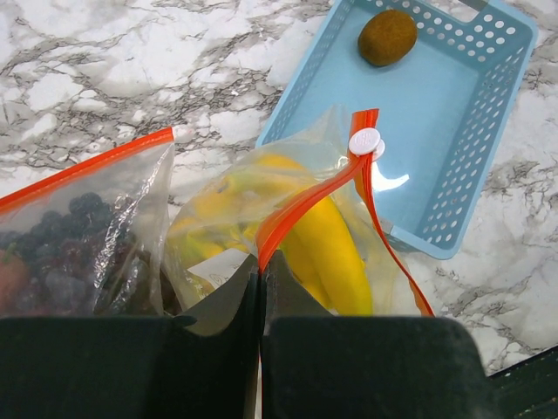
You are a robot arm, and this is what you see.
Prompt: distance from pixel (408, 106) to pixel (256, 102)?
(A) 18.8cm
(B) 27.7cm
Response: (A)

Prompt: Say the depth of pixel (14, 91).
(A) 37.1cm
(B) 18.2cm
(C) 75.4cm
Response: (A)

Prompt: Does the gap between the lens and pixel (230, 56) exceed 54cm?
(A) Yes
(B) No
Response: (B)

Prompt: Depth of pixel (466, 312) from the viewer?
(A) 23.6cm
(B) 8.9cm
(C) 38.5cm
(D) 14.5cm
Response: (C)

